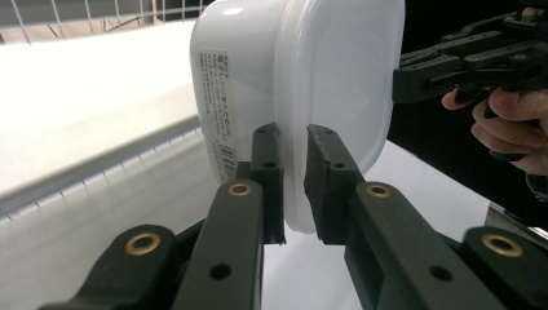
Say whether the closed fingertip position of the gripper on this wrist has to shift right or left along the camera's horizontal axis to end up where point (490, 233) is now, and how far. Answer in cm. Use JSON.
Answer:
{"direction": "right", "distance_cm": 3.9}

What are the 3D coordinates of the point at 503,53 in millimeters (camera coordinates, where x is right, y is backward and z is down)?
(141, -171, -63)

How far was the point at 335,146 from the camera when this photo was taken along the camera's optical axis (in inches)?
3.79

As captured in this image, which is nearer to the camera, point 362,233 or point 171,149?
point 362,233

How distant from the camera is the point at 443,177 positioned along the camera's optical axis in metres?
0.55

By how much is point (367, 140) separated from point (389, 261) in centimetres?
15.1

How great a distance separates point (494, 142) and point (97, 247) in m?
0.40

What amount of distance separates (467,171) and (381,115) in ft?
1.77

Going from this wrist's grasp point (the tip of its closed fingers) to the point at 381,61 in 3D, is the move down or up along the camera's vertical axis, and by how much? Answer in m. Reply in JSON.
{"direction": "up", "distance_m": 0.062}

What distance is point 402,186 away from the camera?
0.51 metres

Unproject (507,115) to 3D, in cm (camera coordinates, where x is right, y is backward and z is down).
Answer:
(15.9, -18.9, -2.7)

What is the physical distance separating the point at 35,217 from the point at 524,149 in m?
0.48

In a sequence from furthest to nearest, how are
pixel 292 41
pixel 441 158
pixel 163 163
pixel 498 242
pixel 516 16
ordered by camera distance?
pixel 441 158 > pixel 163 163 > pixel 516 16 > pixel 292 41 > pixel 498 242

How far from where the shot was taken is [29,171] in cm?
34.5

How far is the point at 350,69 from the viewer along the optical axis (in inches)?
6.61

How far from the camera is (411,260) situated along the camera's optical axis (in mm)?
53

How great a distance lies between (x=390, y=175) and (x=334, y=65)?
0.42 m

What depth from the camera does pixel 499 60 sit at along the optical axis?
0.17 meters

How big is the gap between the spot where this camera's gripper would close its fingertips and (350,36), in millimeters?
89

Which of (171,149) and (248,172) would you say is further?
(171,149)

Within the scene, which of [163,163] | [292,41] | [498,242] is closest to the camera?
[498,242]

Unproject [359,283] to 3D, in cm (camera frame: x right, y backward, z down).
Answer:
(2.4, -7.7, 3.5)

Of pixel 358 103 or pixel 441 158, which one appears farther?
pixel 441 158

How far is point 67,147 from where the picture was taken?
0.38m

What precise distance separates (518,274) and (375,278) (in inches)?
1.09

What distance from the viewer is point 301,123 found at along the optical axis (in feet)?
0.42

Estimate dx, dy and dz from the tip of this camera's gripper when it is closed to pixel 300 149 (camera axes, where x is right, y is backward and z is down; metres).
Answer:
(0.002, -0.019, -0.005)
